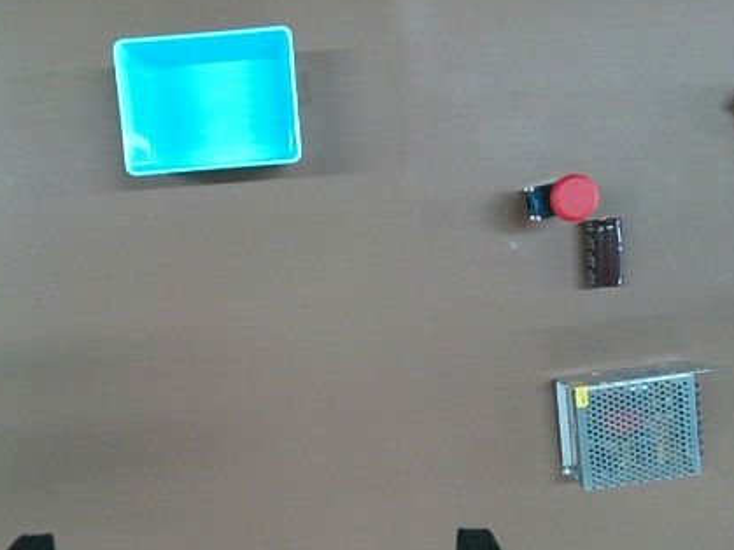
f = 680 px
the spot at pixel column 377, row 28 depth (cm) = 61.5
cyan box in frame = Yes.
